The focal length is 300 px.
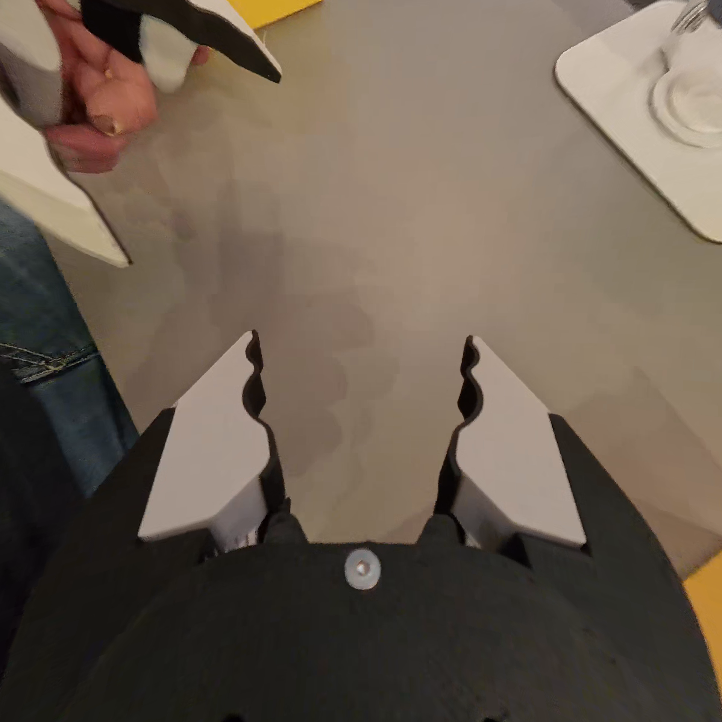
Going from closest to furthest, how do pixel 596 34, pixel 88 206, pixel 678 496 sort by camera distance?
pixel 88 206, pixel 678 496, pixel 596 34

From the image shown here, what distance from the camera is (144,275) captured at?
0.780 ft

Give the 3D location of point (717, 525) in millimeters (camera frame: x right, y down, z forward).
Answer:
(244, 113, 207)

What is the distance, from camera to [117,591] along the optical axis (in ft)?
0.164

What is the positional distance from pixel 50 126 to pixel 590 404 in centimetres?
36.8

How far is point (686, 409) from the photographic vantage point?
0.731ft

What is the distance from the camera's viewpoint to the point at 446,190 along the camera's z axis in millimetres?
257

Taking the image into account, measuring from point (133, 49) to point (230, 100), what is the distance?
134mm

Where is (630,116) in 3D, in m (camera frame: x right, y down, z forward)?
(0.239, -0.217, 0.268)

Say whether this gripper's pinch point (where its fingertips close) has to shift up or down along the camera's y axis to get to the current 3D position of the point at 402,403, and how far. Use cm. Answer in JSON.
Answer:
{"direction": "down", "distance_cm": 4.6}

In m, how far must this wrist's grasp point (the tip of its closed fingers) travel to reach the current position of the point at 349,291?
0.094

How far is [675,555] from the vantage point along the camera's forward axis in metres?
0.203

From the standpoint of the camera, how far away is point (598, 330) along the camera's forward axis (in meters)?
0.234

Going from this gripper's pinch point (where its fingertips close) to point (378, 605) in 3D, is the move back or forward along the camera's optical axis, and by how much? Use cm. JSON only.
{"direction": "back", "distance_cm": 10.7}

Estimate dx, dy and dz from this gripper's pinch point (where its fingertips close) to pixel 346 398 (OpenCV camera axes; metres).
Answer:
(-0.011, 0.042, 0.069)

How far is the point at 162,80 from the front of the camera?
0.558 ft

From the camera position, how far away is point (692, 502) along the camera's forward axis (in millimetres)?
210

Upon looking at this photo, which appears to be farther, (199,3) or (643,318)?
(643,318)

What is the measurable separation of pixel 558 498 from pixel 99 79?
0.901 feet

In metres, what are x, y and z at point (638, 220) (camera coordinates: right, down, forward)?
(0.232, -0.118, 0.253)

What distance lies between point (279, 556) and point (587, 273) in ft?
0.960

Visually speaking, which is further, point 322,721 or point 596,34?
point 596,34

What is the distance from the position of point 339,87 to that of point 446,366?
27.0 cm

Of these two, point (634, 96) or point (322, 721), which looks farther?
point (634, 96)

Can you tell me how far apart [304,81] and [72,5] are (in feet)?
0.590

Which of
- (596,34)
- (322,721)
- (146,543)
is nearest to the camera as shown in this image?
(322,721)

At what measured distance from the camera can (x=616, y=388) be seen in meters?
0.225
